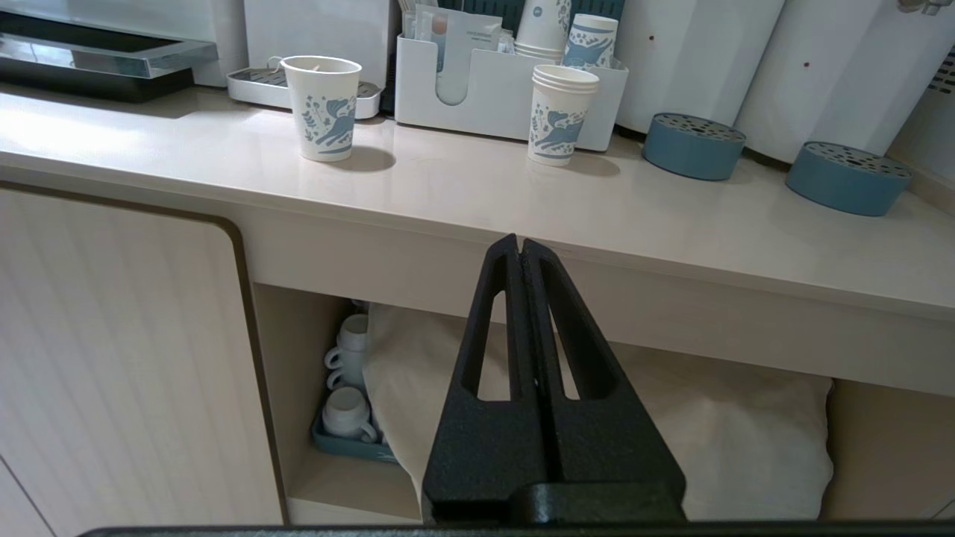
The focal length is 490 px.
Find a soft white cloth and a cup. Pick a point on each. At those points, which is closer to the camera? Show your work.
Soft white cloth: pixel (737, 415), depth ≈ 68.3 cm
Cup: pixel (319, 75), depth ≈ 44.8 cm
Compare the depths: 44.8 < 68.3
Answer: cup
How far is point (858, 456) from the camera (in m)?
0.694
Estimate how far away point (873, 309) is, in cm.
43.1
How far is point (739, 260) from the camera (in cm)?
44.2
